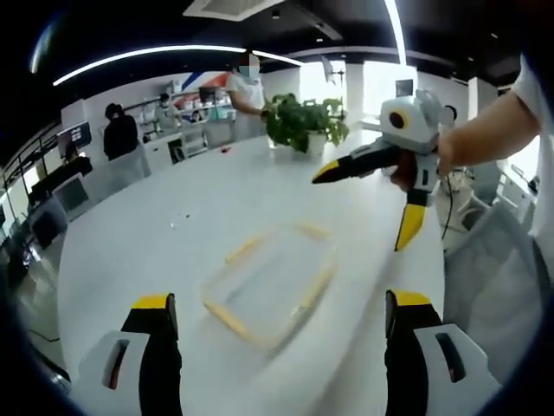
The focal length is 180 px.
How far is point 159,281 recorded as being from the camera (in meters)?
0.26

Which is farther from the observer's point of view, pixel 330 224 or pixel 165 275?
pixel 330 224

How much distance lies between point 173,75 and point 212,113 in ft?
6.87

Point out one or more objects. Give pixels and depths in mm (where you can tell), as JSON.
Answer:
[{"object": "clear plastic container", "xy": [269, 282]}, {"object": "white table", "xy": [156, 226], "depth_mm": 400}, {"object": "potted plant", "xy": [303, 121], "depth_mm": 648}]

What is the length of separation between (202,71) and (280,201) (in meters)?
5.90

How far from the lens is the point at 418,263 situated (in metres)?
0.27

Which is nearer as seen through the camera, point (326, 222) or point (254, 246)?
point (254, 246)

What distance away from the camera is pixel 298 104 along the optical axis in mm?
683

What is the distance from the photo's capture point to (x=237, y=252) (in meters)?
0.33

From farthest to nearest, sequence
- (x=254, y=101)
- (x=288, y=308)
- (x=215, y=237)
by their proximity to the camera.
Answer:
1. (x=254, y=101)
2. (x=215, y=237)
3. (x=288, y=308)

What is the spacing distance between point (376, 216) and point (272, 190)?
29.8 cm

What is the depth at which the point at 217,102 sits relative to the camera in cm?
346.8

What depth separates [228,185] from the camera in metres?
0.58

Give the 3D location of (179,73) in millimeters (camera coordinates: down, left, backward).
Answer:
(-3779, 2865, -3510)

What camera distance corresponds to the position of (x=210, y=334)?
7.52 inches

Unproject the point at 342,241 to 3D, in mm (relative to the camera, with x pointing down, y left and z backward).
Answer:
(64, -118, -341)

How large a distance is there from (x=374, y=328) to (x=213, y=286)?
0.25 metres

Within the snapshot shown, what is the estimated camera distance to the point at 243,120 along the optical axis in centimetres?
145.6
